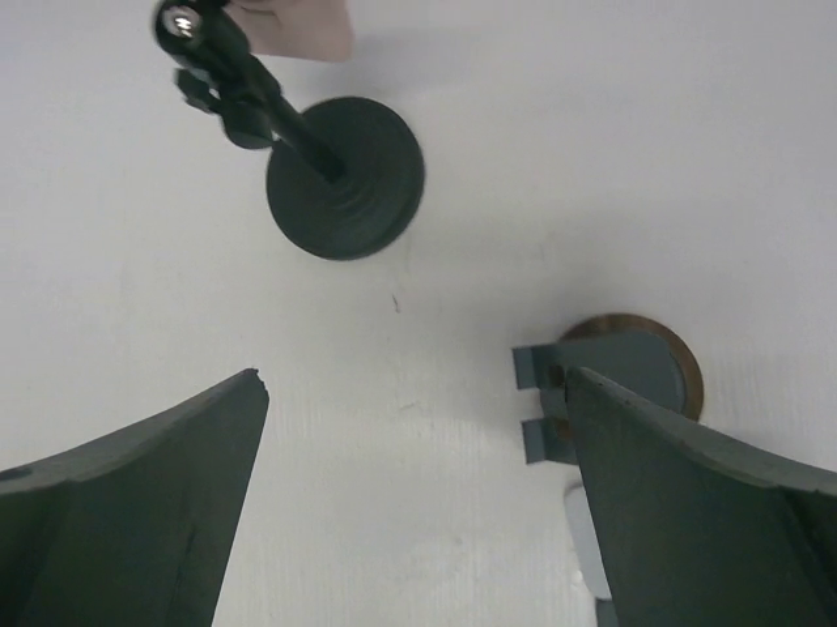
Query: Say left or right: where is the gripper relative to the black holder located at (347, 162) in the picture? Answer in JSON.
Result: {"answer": "right"}
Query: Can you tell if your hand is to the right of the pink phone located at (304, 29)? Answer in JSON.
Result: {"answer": true}
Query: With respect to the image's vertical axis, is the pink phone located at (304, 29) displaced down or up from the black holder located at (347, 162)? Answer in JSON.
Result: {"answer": "up"}
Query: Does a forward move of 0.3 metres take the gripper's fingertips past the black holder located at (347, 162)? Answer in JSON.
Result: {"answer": true}
